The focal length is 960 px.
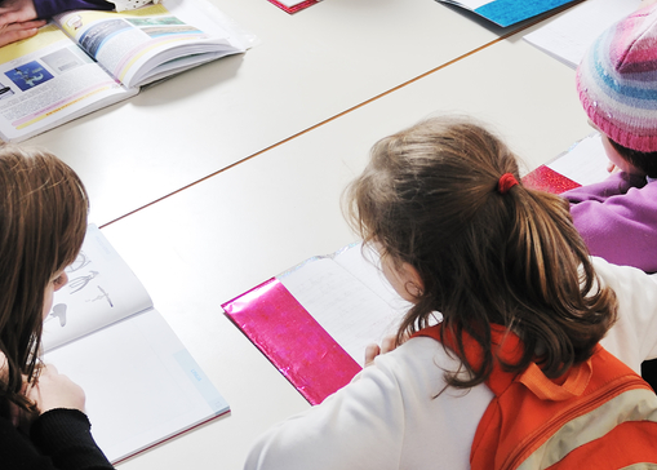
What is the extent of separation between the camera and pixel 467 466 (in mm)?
1024

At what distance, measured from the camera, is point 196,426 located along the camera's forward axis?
1.19 metres

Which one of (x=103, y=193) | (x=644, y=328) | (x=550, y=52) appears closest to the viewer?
(x=644, y=328)

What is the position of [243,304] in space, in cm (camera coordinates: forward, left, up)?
(133, 12, -9)

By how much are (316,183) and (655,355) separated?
55 centimetres

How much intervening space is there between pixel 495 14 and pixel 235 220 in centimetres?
72

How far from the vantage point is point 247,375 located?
1.25 metres

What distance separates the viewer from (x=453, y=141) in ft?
3.27

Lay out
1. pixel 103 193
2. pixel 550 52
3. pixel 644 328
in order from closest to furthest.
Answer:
pixel 644 328 → pixel 103 193 → pixel 550 52

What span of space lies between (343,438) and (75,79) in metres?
0.92

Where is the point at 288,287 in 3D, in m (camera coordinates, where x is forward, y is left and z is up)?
(1.35, 0.06, -0.07)

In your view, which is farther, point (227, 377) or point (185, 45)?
point (185, 45)

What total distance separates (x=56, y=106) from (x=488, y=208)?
909 mm

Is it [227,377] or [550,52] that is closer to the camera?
[227,377]

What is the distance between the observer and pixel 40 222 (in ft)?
3.14

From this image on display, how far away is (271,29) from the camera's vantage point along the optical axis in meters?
1.82

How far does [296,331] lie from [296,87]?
55cm

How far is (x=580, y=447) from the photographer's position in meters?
0.99

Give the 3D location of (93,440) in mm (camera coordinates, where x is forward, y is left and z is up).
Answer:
(1091, 267, -233)

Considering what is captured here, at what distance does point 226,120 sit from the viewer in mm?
1622

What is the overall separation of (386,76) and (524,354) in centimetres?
84

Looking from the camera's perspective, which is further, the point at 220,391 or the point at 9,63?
the point at 9,63

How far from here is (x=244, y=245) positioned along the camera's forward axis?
4.64ft
